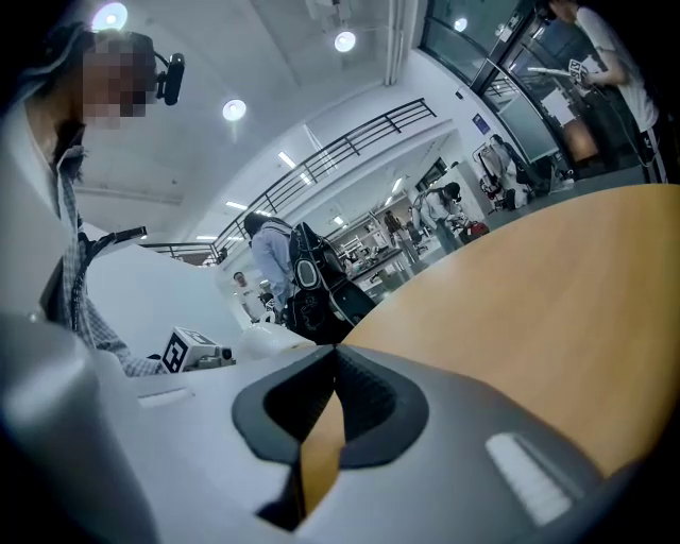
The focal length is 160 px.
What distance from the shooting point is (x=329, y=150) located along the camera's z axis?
10.581 feet

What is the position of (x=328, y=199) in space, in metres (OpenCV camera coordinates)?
(-0.232, -1.397, 3.009)

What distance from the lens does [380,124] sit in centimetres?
267.6

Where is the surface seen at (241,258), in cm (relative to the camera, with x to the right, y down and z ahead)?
(-233.3, -26.9, 344.8)

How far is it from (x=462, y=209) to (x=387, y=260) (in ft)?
11.665

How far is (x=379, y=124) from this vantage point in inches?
104.66

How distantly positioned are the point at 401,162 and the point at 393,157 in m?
0.432

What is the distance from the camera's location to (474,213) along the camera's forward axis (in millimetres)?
2970

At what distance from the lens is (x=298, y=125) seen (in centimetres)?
294.3

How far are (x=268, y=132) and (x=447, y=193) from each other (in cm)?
381.3

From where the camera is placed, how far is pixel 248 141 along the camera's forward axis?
9.065 feet

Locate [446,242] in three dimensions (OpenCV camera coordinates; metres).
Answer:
(1.523, -0.393, 2.051)

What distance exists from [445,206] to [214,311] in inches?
133.76

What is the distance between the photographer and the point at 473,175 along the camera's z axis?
2595 mm

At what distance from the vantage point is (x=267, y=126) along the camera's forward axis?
2637mm

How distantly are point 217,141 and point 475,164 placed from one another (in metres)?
5.473

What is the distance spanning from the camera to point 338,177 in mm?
2806
